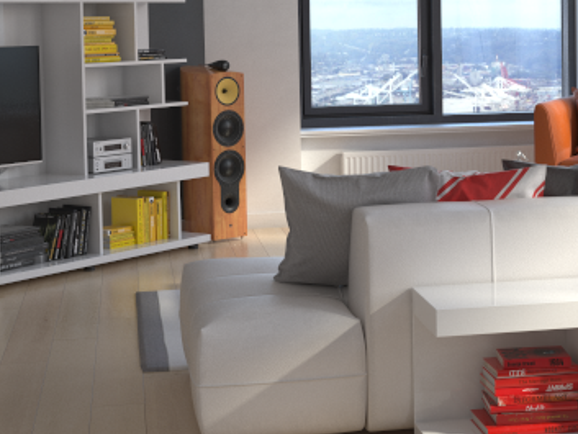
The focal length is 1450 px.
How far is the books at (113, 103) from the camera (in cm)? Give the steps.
Edges: (85, 103), (149, 99)
Actual span ≈ 36.0 cm
Apparent span = √((149 − 85)² + (103 − 99)²) = 64 px
Depth = focal length × actual span / apparent span = 1450 × 36.0 / 64 = 815.6 cm
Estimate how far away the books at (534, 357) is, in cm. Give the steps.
Edges: (494, 364), (572, 360)
Actual span ≈ 23.8 cm
Apparent span = √((572 − 494)² + (364 − 360)²) = 78 px
Depth = focal length × actual span / apparent span = 1450 × 23.8 / 78 = 442.4 cm
